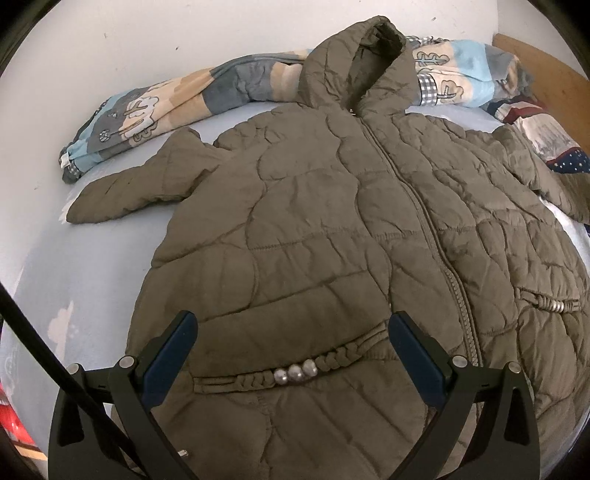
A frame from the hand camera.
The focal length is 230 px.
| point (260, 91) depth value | 0.460 m |
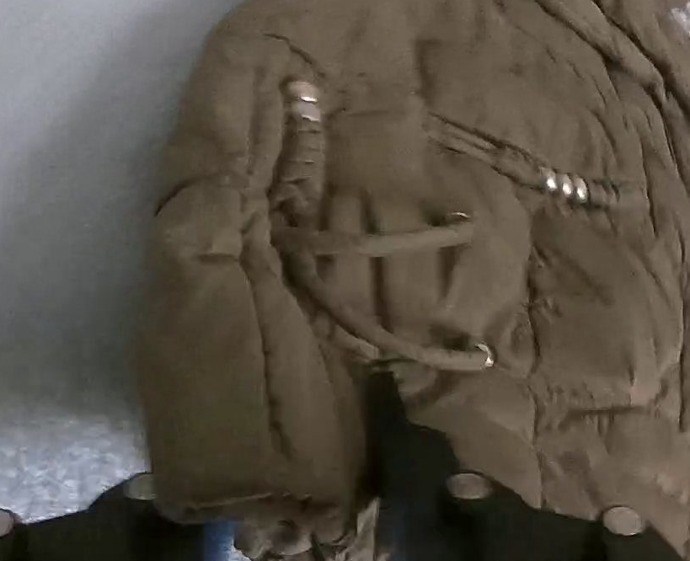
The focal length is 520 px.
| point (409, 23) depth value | 0.189 m |
